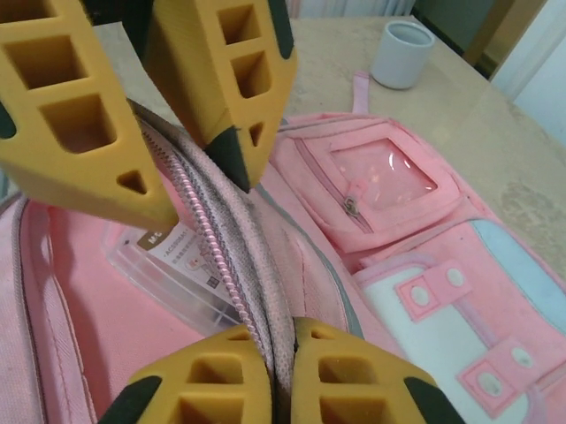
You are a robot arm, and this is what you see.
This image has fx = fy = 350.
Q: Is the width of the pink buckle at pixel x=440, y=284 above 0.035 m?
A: No
